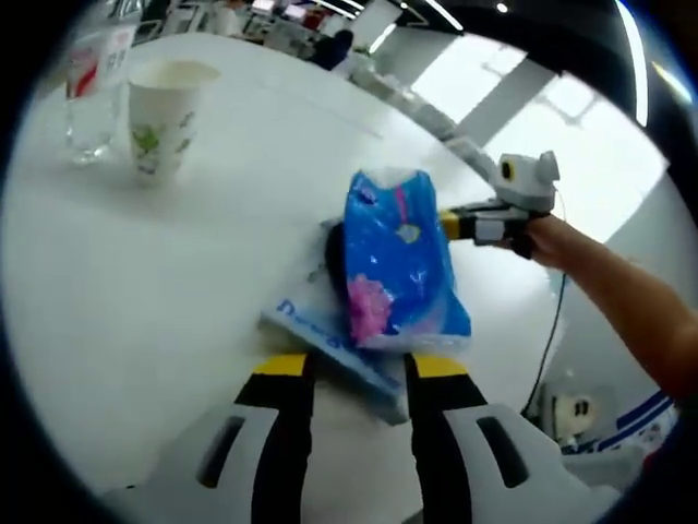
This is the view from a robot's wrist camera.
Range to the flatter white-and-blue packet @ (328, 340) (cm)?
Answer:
12.8
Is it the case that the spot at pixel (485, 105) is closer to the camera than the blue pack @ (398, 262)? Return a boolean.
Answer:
False
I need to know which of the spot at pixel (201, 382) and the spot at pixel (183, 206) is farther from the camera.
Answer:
spot at pixel (183, 206)
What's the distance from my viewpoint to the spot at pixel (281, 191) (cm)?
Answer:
19.2
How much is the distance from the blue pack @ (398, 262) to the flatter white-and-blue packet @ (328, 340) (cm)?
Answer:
6.5
